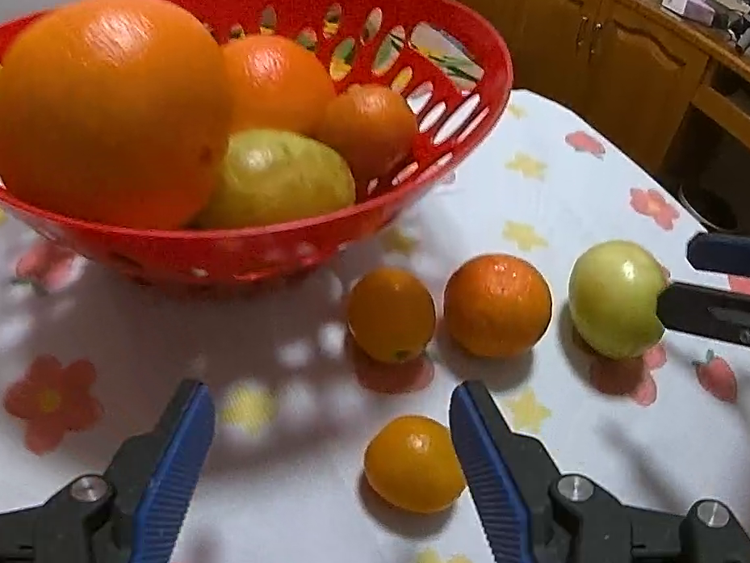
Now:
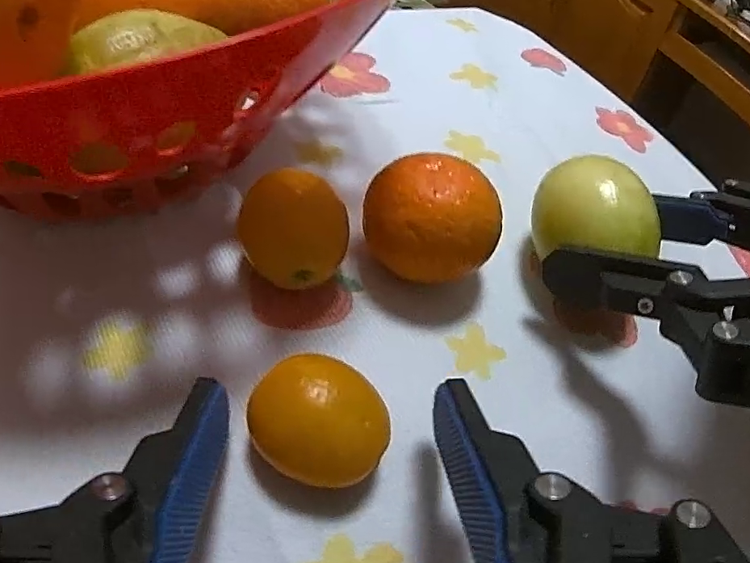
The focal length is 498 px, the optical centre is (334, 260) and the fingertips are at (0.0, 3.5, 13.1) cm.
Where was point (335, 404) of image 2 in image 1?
[433, 451]
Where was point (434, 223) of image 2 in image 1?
[502, 315]
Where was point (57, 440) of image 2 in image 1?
[203, 482]
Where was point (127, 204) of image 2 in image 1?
[252, 289]
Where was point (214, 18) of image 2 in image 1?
[323, 134]
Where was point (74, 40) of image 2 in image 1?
[217, 158]
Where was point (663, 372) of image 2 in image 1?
[679, 426]
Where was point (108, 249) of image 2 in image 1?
[233, 324]
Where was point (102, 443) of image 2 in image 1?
[242, 483]
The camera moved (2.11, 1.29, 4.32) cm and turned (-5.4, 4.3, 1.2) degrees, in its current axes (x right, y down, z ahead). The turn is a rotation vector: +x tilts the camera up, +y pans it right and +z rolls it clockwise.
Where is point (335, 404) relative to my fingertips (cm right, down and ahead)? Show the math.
Match in image 1: (433, 451)
Lens distortion: too large to triangulate
Estimated depth ~ 11.0 cm
Right of the camera = (x - centre x) * depth / focal length = (335 - 334) * 11.0 / 498 = 0.0 cm
Down from the camera = (y - centre y) * depth / focal length = (404 - 260) * 11.0 / 498 = 3.2 cm
From the fingertips = (right, down, depth) - fingertips = (0.0, 3.2, 11.0) - (0.0, 3.5, 13.1) = (0.0, -0.3, -2.1) cm
Between the fingers? yes
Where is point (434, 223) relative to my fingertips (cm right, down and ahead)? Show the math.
Match in image 1: (502, 315)
Lens distortion: too large to triangulate
Estimated depth ~ 14.5 cm
Right of the camera = (x - centre x) * depth / focal length = (434 - 334) * 14.5 / 498 = 2.9 cm
Down from the camera = (y - centre y) * depth / focal length = (223 - 260) * 14.5 / 498 = -1.1 cm
From the fingertips = (right, down, depth) - fingertips = (2.9, -1.1, 14.5) - (0.0, 3.5, 13.1) = (2.9, -4.6, 1.4) cm
Between the fingers? no
